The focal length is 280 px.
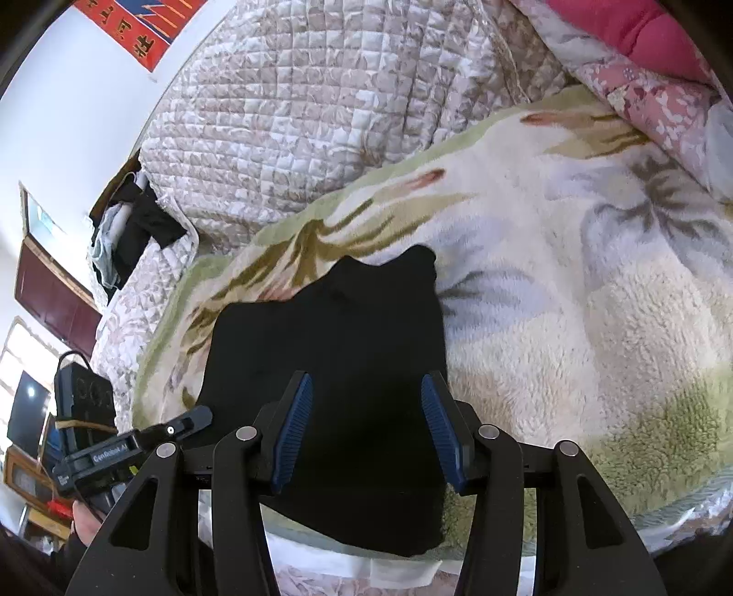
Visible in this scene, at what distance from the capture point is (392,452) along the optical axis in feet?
0.468

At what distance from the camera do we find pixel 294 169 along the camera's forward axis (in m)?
0.471

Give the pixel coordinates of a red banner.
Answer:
(137, 27)

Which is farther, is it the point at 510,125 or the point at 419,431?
the point at 510,125

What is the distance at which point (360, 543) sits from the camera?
111mm

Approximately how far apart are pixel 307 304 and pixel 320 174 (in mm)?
327

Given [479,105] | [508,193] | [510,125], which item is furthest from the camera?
[479,105]

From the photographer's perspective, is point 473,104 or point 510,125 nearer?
point 510,125

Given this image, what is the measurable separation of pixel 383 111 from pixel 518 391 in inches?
16.77

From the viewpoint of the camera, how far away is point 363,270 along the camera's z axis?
0.249 meters

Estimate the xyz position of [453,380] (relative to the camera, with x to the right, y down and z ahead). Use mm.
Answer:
(53, 44, 159)

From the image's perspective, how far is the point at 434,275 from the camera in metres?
0.210

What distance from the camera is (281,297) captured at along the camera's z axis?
0.358 meters

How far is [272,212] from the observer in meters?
0.548

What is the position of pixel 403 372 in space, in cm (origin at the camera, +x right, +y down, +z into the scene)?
(2.4, 4.0, 17.0)

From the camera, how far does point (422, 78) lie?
32.2cm

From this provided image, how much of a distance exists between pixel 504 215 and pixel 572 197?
0.216 feet

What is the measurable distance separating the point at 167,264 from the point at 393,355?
64.2 centimetres
